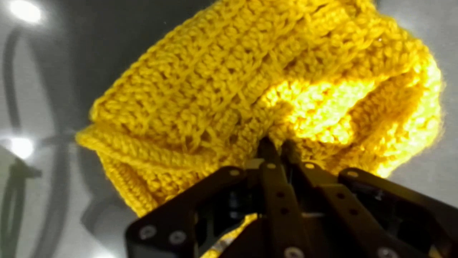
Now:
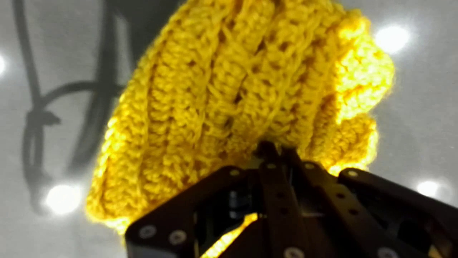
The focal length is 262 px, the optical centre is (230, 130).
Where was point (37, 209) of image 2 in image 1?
hidden
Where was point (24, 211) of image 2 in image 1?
hidden
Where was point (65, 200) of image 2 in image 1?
hidden
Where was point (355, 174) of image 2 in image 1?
on the gripper
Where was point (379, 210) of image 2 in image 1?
on the gripper
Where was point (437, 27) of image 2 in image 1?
out of view
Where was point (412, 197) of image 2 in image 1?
on the gripper
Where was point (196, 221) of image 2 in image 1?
on the gripper
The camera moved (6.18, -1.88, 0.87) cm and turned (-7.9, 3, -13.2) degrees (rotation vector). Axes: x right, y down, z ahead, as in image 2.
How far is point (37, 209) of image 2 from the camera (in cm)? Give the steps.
In image 1: hidden, so can't triangulate
Depth by eye ≈ 18.5 cm
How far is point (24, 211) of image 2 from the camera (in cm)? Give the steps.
In image 1: hidden, so can't triangulate
Depth by eye ≈ 18.5 cm
